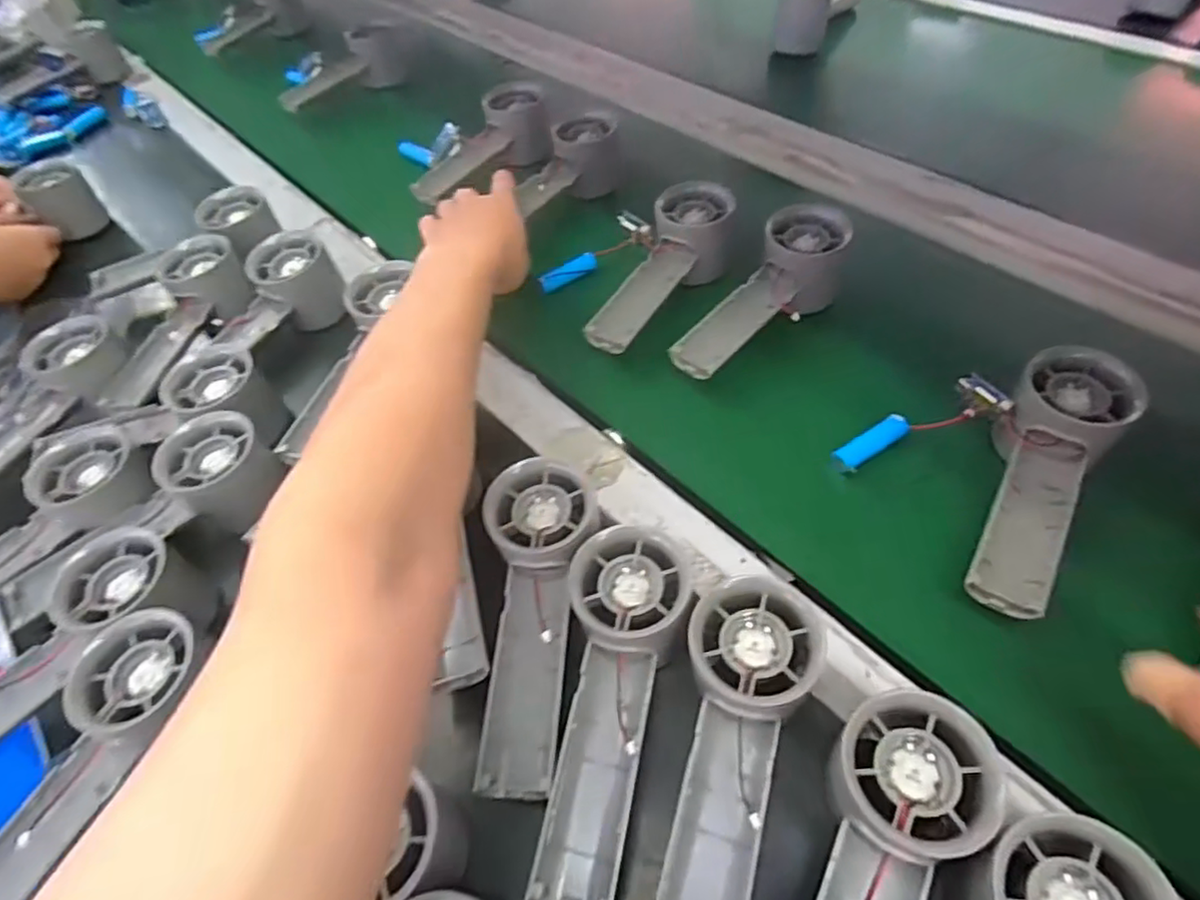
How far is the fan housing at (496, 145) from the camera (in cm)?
60.8
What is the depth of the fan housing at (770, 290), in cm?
46.0
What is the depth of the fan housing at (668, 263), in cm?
48.1
